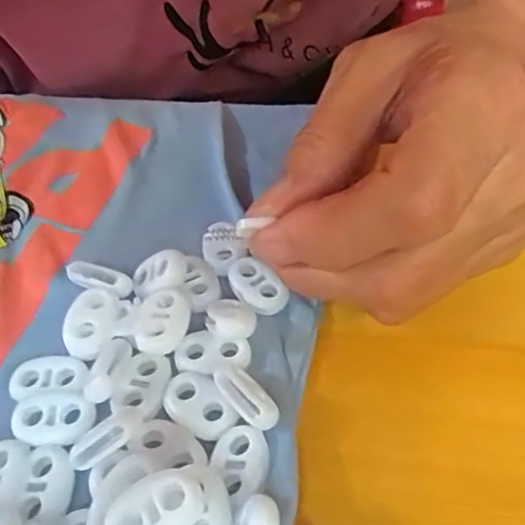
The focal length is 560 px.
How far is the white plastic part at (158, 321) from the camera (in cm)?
16.9
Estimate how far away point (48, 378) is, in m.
0.16
